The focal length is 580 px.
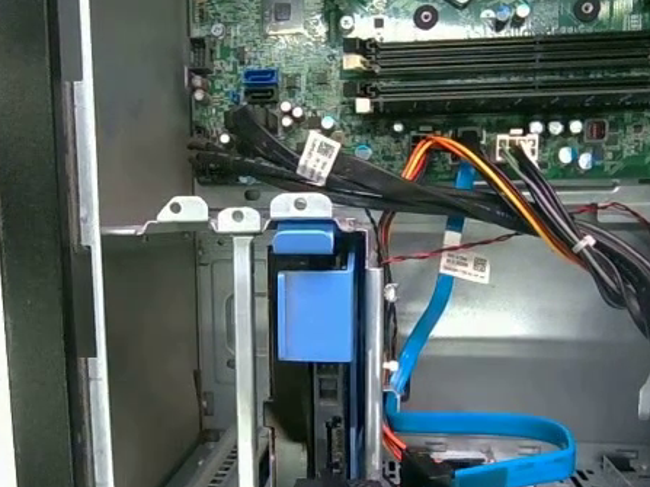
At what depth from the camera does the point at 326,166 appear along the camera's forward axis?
9.17 inches

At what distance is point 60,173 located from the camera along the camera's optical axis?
0.153 metres

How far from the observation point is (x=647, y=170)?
288mm

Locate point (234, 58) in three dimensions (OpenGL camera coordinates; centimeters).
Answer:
(-4.7, 9.5, -30.3)

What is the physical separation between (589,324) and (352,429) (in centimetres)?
19.2

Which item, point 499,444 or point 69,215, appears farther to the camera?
point 499,444

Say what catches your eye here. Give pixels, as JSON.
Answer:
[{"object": "blue ribbon cable", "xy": [502, 425]}]

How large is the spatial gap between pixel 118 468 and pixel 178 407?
7.5cm

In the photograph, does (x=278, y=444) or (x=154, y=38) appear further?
(x=154, y=38)

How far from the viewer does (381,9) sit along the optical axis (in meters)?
0.296

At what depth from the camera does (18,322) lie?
154 millimetres

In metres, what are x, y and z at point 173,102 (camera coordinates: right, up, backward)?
(-0.073, 0.068, -0.279)

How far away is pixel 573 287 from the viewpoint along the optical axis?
0.311 meters

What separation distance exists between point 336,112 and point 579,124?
0.381ft

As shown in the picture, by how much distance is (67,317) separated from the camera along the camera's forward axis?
0.155 meters

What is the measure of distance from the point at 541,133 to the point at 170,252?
0.188 meters

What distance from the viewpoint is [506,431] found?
0.203m

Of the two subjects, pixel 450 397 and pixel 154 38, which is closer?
pixel 154 38
